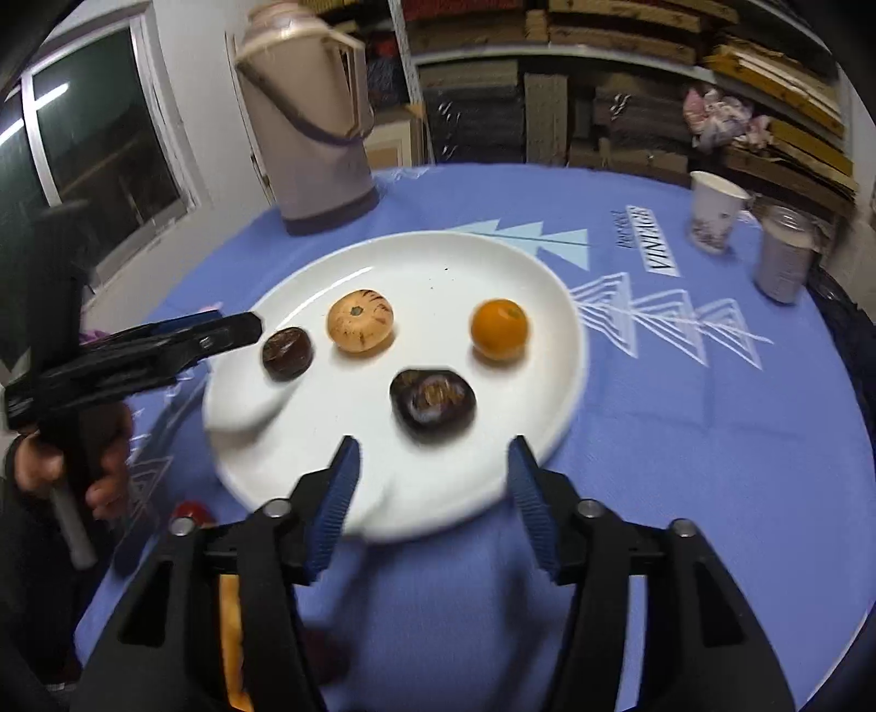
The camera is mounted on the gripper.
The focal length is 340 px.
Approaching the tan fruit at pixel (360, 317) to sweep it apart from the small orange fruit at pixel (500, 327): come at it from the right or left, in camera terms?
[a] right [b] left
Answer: a
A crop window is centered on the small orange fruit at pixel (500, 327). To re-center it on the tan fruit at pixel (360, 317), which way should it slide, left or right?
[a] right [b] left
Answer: b
